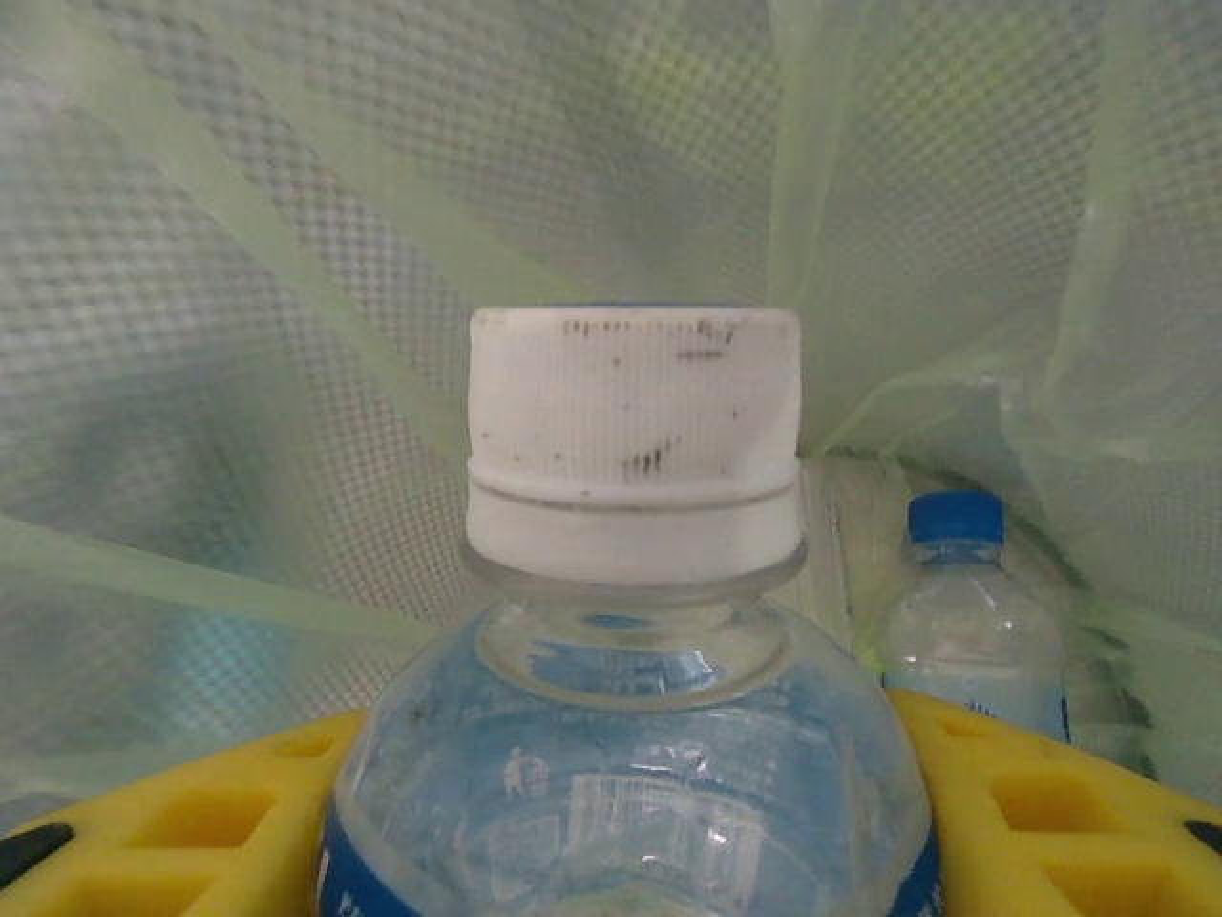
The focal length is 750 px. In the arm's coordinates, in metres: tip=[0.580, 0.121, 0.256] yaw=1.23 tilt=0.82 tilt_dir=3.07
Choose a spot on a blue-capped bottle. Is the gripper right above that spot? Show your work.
Blue-capped bottle: at (974, 612)
Going straight down, the gripper lands at: (622, 741)
Error right in the picture ≈ 0.072 m
Error up in the picture ≈ 0.035 m
Picture right, in the arm's axes = (cos(yaw), sin(yaw)) = (cos(1.23), sin(1.23)) = (0.334, 0.942)
Picture up, in the arm's axes = (-sin(yaw), cos(yaw)) = (-0.942, 0.334)
Move = error right × picture right + error up × picture up = 0.072 × (0.334, 0.942) + 0.035 × (-0.942, 0.334) = (-0.009, 0.080) m
New position = tip + move = (0.580, 0.121) + (-0.009, 0.080) = (0.571, 0.201) m
Length of the move = √((-0.009)² + 0.080²) = 0.081 m
Lined up (within 0.02 m)? 0.081 ≥ 0.02, so no
